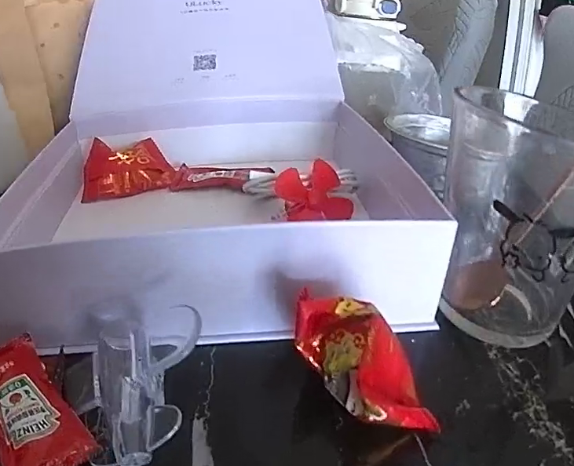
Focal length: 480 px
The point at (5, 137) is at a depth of 39 cm.
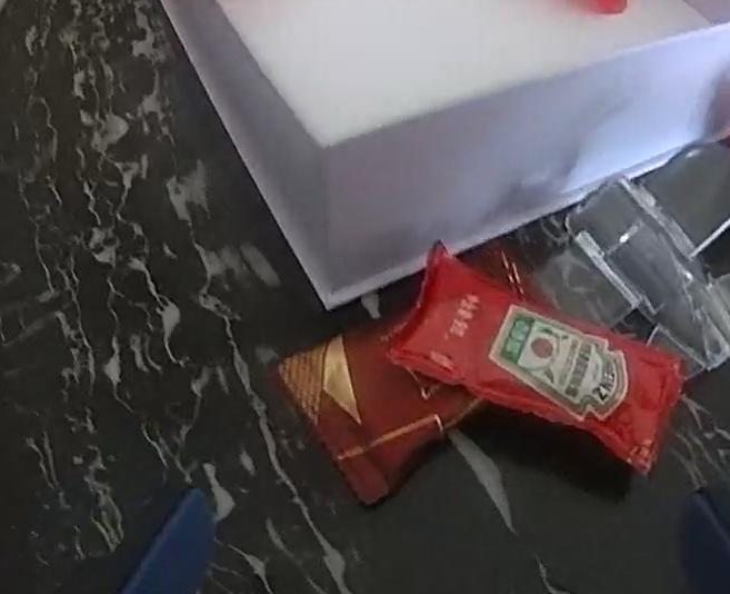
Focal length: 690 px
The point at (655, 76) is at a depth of 18 cm.
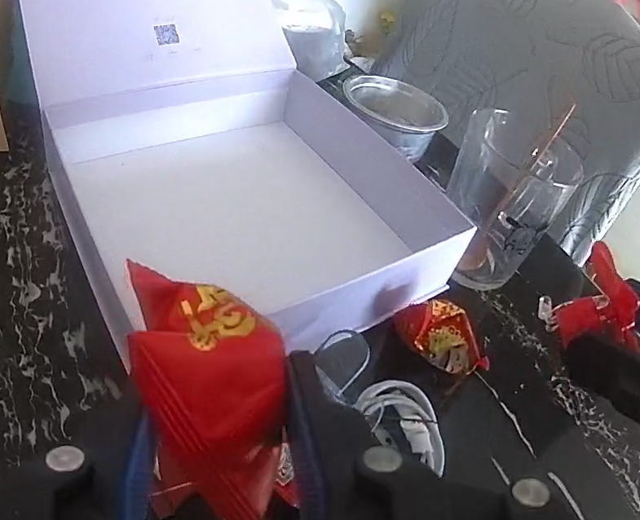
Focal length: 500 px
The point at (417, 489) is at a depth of 7 cm.
